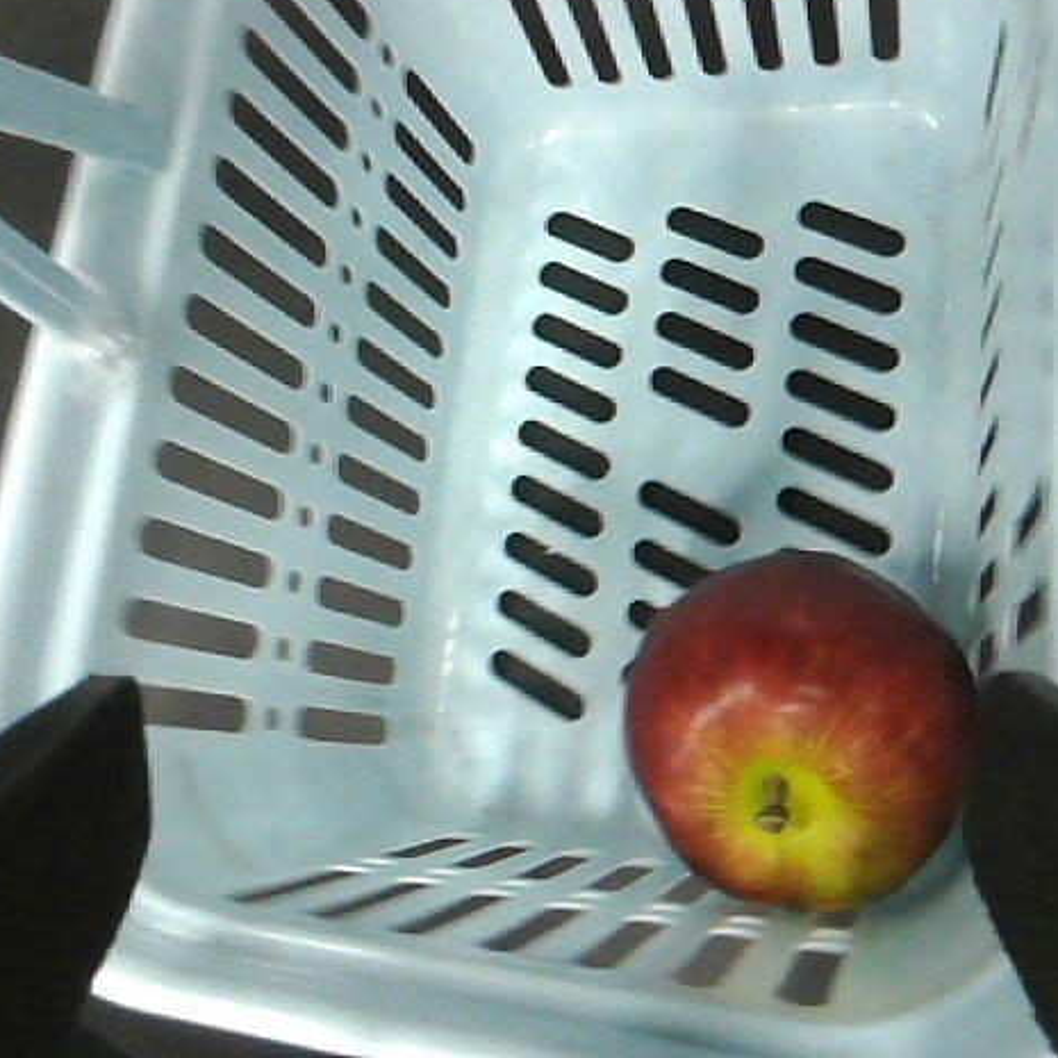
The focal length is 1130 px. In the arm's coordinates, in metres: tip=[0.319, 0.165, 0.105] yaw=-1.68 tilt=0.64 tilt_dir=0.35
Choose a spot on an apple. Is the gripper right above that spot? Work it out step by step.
Apple: at (802, 704)
Where the gripper would land: (742, 743)
Error right in the picture ~ 0.013 m
Error up in the picture ~ 0.009 m
Picture right, in the arm's axes = (cos(yaw), sin(yaw)) = (cos(-1.68), sin(-1.68)) = (-0.109, -0.994)
Picture up, in the arm's axes = (-sin(yaw), cos(yaw)) = (0.994, -0.109)
Move = error right * picture right + error up * picture up = 0.013 * (-0.109, -0.994) + 0.009 * (0.994, -0.109) = (0.008, -0.014) m
New position = tip + move = (0.319, 0.165) + (0.008, -0.014) = (0.327, 0.151) m
Length of the move = sqrt(0.008**2 + (-0.014)**2) = 0.016 m
Lined up (within 0.02 m)? 0.016 < 0.02, so yes
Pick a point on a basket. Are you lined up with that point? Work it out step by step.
Basket: at (483, 306)
Where the gripper would land: (742, 743)
Error right in the picture ~ -0.091 m
Error up in the picture ~ 0.135 m
Picture right, in the arm's axes = (cos(yaw), sin(yaw)) = (cos(-1.68), sin(-1.68)) = (-0.109, -0.994)
Picture up, in the arm's axes = (-sin(yaw), cos(yaw)) = (0.994, -0.109)
Move = error right * picture right + error up * picture up = -0.091 * (-0.109, -0.994) + 0.135 * (0.994, -0.109) = (0.144, 0.076) m
New position = tip + move = (0.319, 0.165) + (0.144, 0.076) = (0.463, 0.241) m
Length of the move = sqrt(0.144**2 + 0.076**2) = 0.163 m
Lined up (within 0.02 m)? 0.163 >= 0.02, so no
